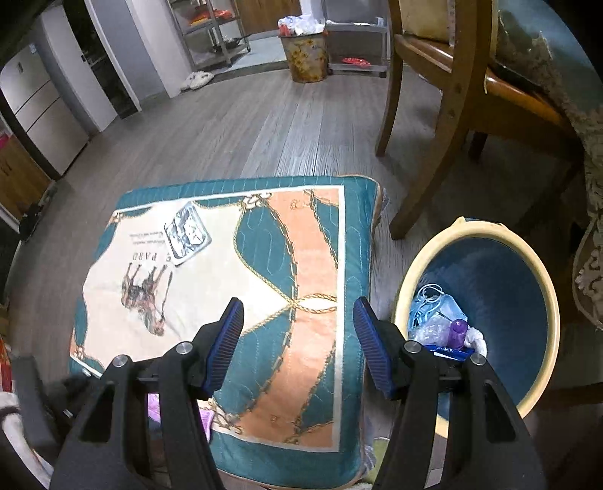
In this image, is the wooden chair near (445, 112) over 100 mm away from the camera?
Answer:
yes
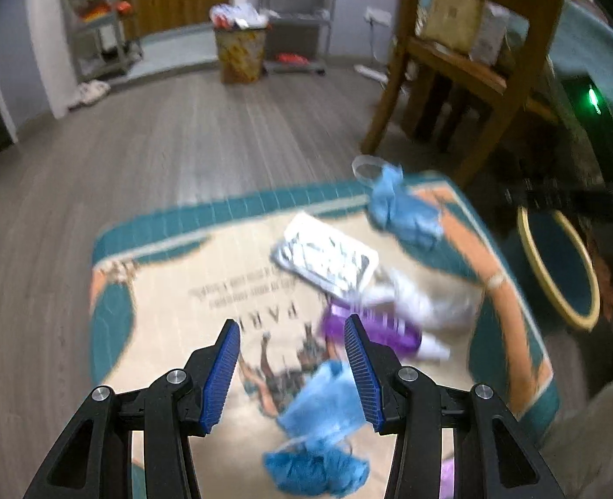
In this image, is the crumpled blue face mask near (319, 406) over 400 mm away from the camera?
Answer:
no
